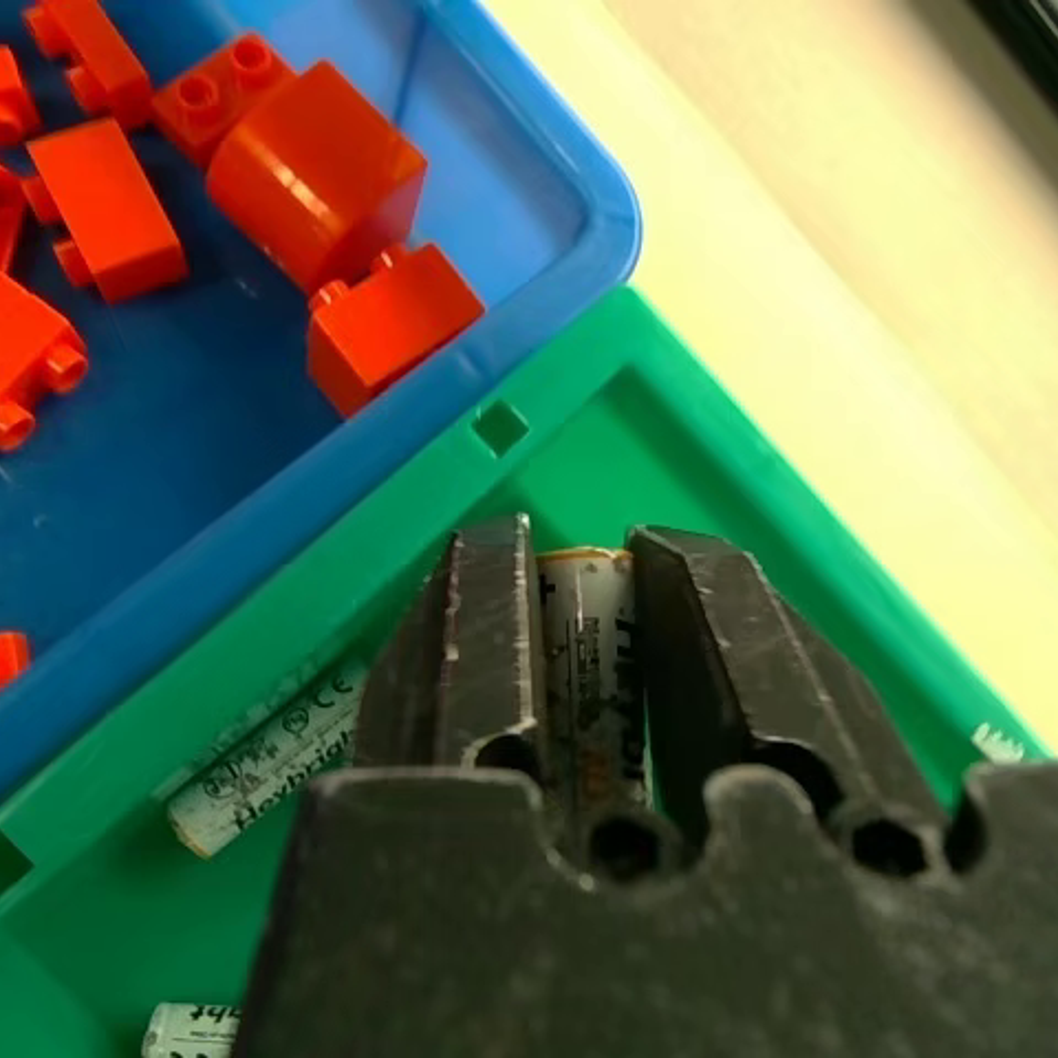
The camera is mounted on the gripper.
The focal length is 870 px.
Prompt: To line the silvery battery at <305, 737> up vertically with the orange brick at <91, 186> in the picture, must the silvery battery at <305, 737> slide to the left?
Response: yes

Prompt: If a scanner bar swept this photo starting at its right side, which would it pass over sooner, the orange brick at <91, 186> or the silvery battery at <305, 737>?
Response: the silvery battery

